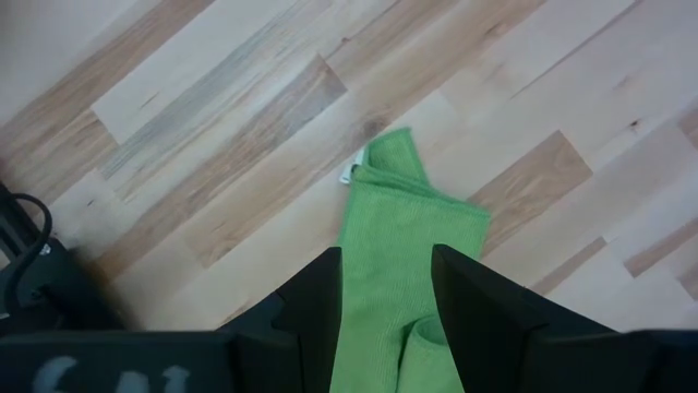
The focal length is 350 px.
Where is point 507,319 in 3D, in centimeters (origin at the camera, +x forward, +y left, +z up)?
(6.3, -2.8, -2.1)

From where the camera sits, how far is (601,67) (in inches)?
11.08

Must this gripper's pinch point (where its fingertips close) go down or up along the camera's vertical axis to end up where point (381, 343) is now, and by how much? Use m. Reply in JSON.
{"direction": "down", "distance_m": 0.088}

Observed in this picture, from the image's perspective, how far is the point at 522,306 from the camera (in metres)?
0.066

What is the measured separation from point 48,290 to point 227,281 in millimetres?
143

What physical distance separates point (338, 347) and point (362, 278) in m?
0.058

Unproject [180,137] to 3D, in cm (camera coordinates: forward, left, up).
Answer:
(30.2, 14.8, 5.4)

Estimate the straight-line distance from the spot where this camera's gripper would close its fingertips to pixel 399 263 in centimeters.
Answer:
17.3

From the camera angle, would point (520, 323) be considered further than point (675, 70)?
No

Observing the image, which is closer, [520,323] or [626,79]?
[520,323]

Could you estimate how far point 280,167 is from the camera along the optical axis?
29.8 centimetres

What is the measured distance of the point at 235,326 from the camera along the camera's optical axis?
60 mm

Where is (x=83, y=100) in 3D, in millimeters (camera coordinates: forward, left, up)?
(306, 236, 87)

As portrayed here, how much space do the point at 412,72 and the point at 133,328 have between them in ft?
1.072

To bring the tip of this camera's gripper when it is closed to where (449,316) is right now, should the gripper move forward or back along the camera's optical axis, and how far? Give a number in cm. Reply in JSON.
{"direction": "back", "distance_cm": 2.0}

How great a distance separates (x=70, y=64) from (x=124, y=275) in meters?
0.191

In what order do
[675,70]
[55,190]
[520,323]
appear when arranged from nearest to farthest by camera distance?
[520,323] → [675,70] → [55,190]

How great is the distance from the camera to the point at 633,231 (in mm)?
283

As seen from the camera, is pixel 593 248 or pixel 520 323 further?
pixel 593 248

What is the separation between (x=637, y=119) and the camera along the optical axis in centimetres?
28.1

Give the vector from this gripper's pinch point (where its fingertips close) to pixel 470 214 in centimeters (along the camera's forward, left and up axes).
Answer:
(16.5, -8.2, 0.8)

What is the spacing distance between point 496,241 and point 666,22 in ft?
0.717

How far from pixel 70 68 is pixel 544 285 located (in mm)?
446

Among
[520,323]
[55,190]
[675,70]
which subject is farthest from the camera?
[55,190]

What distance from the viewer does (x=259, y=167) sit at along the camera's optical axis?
29.9 centimetres

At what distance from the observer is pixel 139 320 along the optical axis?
30.9 cm

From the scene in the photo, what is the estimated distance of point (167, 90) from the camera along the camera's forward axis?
0.991ft
